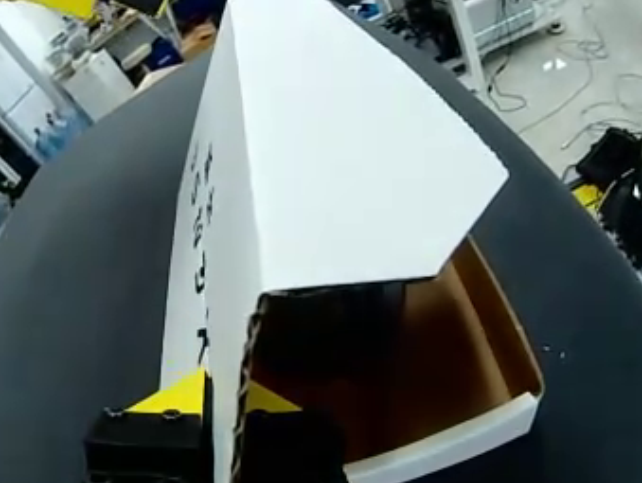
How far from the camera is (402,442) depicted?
137 mm

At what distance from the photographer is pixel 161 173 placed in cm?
37.1

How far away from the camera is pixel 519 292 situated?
161mm

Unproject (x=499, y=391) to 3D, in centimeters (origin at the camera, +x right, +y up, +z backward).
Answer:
(7.0, -5.5, -13.4)

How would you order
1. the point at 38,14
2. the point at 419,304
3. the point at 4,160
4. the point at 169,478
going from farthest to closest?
the point at 38,14 → the point at 4,160 → the point at 419,304 → the point at 169,478

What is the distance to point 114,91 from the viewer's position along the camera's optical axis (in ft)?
11.00

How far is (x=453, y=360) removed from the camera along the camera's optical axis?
0.494 ft

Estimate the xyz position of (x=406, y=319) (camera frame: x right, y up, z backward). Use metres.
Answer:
(0.038, -0.033, -0.171)

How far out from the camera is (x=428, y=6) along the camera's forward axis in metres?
1.54

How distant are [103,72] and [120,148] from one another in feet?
11.98

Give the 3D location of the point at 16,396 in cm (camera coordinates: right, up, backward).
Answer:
(-23.9, -13.4, -23.9)

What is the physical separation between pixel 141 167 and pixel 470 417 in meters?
0.40

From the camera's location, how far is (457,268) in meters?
0.17

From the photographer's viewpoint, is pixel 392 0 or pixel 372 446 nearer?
pixel 372 446

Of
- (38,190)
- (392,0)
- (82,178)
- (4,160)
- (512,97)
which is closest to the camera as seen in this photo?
(82,178)

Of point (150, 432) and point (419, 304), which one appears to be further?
point (419, 304)

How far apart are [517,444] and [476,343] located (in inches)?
1.77

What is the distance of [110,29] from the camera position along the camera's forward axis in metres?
3.52

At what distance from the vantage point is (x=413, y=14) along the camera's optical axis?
68.07 inches

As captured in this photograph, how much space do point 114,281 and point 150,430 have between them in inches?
9.82

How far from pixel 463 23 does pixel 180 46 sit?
3.22 m

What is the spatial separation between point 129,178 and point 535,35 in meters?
1.96

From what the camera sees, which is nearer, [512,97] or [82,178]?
[82,178]
